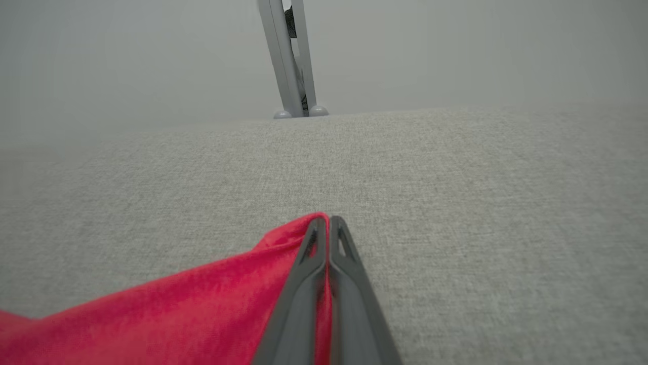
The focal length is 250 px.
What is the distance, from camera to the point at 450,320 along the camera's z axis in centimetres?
8.4

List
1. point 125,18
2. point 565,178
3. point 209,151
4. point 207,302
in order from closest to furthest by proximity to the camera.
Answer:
point 207,302 → point 565,178 → point 209,151 → point 125,18

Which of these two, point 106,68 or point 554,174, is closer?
point 554,174

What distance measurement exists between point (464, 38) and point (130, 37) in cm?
55.2

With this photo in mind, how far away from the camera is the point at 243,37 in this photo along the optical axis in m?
0.410

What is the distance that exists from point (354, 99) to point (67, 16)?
0.505 metres

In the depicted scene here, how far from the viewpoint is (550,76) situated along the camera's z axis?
1.356 feet

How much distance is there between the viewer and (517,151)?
148 mm

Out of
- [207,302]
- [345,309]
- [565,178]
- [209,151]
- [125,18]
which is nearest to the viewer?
[345,309]

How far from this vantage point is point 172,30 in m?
0.402

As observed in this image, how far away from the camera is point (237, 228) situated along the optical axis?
12.4cm

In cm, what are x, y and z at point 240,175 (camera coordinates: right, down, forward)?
(-5.3, -1.7, 15.7)

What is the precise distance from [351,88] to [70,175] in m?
0.415

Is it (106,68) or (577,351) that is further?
(106,68)

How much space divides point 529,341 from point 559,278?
1.19 inches

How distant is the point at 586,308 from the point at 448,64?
0.447 meters

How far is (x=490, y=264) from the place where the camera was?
0.316ft

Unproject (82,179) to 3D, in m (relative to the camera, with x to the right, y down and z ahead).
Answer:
(-0.179, -0.016, 0.180)

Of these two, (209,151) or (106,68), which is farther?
(106,68)

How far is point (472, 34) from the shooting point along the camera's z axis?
0.385 meters

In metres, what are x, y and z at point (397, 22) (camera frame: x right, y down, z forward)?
(0.114, -0.279, 0.385)

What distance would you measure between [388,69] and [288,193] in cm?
39.4

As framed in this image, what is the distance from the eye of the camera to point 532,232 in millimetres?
105
